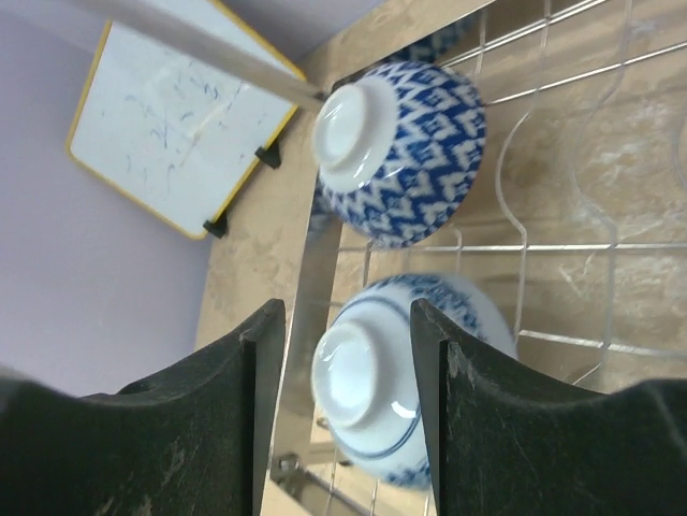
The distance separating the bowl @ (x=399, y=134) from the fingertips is 4 in.
